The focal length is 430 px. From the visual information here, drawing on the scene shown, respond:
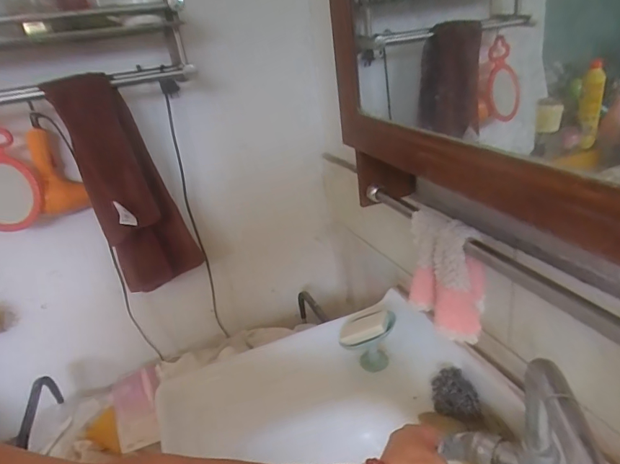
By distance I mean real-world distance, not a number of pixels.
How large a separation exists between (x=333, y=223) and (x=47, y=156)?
606 millimetres

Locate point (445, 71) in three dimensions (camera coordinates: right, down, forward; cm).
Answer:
(31.1, -36.9, 99.4)

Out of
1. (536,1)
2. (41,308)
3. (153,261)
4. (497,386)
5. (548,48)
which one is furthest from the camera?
(548,48)

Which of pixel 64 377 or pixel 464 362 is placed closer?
pixel 464 362

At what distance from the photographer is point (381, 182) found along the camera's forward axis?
0.652 meters

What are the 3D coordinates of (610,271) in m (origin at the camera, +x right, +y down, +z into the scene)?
(0.294, 0.039, 0.422)

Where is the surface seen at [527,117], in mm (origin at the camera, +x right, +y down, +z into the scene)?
(610, -320, 1212)

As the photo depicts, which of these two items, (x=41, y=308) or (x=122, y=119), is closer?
(x=122, y=119)

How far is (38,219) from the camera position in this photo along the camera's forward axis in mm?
813

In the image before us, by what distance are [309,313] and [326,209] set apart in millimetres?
259

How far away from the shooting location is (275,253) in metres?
1.095

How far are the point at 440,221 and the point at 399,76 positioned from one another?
23.67 inches

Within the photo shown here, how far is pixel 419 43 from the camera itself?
954mm

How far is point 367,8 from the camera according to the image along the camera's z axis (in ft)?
2.837

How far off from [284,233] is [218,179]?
0.683 feet

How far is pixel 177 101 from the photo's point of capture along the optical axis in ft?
2.859

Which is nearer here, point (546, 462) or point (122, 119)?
point (546, 462)

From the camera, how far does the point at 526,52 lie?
1.096m

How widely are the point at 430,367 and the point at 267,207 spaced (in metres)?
0.576

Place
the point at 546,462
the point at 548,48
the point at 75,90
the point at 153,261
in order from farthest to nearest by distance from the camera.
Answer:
the point at 548,48
the point at 153,261
the point at 75,90
the point at 546,462

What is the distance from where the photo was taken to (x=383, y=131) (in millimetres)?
542

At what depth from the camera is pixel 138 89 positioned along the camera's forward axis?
843mm

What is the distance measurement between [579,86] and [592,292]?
108.4 centimetres
